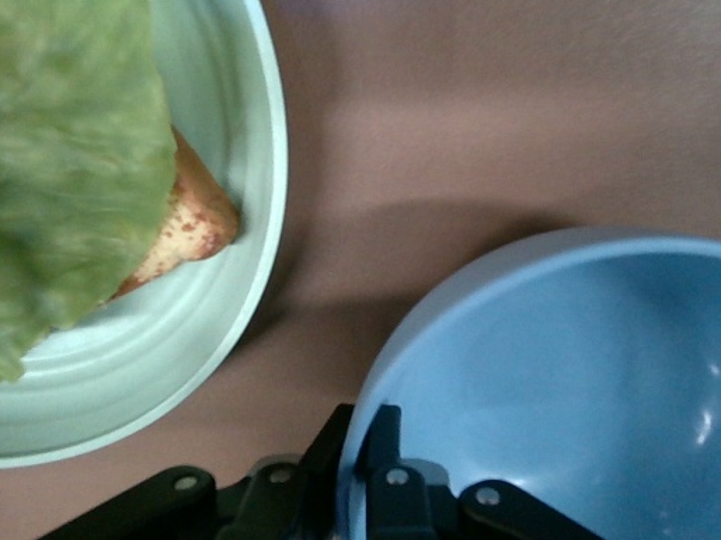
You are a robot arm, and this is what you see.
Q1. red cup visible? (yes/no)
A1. No.

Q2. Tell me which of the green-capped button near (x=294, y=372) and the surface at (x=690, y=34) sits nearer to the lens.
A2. Not in view.

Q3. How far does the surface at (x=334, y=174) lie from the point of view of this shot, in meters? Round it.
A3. 0.16 meters.

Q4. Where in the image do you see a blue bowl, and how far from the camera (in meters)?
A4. (x=601, y=386), 0.18 meters

